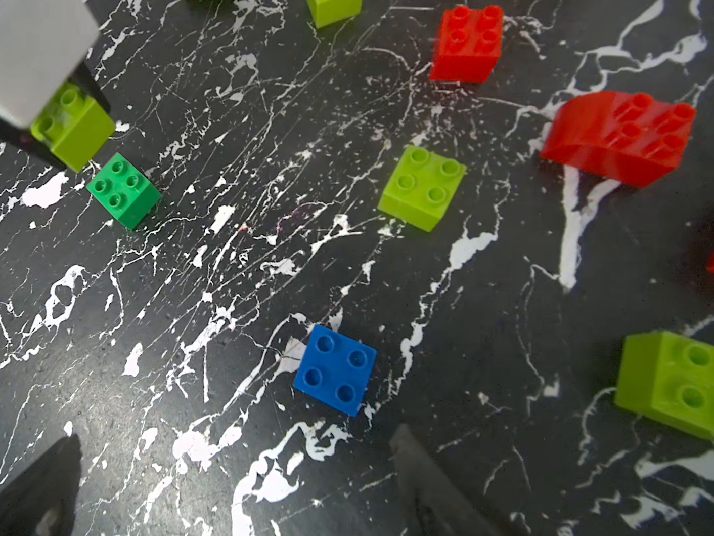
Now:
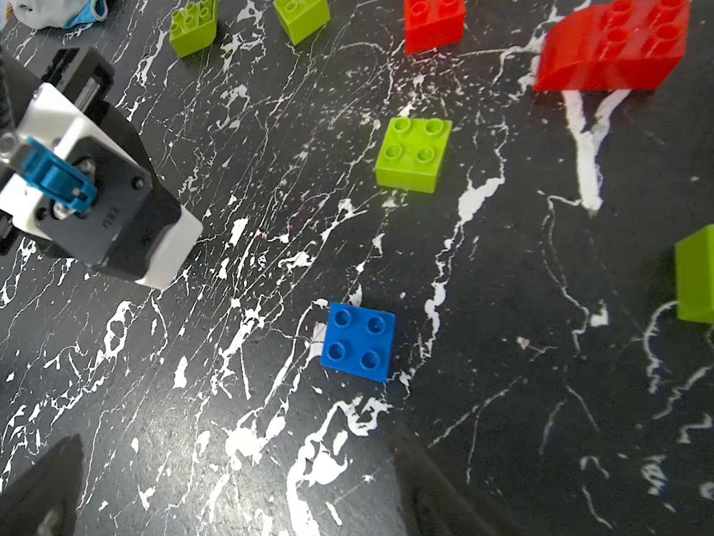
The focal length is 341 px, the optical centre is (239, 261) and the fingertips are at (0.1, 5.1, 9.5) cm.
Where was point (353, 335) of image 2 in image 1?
[333, 363]
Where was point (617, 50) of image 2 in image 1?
[625, 144]
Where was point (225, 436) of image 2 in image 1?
[174, 437]
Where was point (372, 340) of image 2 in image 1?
[351, 374]
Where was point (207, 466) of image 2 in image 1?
[149, 465]
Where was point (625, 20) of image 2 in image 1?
[638, 116]
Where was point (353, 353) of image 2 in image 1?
[330, 382]
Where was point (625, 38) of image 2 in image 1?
[637, 134]
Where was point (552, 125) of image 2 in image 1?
[549, 196]
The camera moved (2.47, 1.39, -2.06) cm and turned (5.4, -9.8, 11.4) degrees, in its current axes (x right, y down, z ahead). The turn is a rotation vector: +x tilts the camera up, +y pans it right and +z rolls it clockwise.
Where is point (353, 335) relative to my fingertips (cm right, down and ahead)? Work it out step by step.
In image 1: (333, 363)
Lens distortion: small
Corrected for the turn = (333, 363) rotated by (-5.4, 9.8, -11.4) degrees = (428, 379)
Parallax in x = 428 - 353 = 75 px
Pixels from centre = 428 - 239 = 189 px
Depth = (focal length * move right - pixels from centre * move ahead) / parallax = (341 * 2.47 - 189 * (-2.06)) / 75 = (842.27 - (-389.34)) / 75 = 1231.61 / 75 = 16.4 cm
Right of the camera ~ 5.5 cm
Down from the camera ~ 3.3 cm
From the fingertips = (right, down, depth) - fingertips = (5.5, 3.3, 16.4) - (0.1, 5.1, 9.5) = (5.4, -1.8, 6.9) cm
Is that point where the fingertips would close? no
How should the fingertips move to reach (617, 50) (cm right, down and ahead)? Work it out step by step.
In image 1: (625, 144)
Lens distortion: small
Corrected for the turn = (625, 144) rotated by (-5.4, 9.8, -11.4) degrees = (730, 62)
Parallax in x = 730 - 617 = 113 px
Pixels from centre = 730 - 239 = 491 px
Depth = (focal length * move right - pixels from centre * move ahead) / parallax = (341 * 2.47 - 491 * (-2.06)) / 113 = (842.27 - (-1011.46)) / 113 = 1853.73 / 113 = 16.4 cm
Right of the camera ~ 18.2 cm
Down from the camera ~ -9.5 cm
From the fingertips = (right, down, depth) - fingertips = (18.2, -9.5, 16.4) - (0.1, 5.1, 9.5) = (18.1, -14.6, 6.9) cm
Is that point where the fingertips would close? no
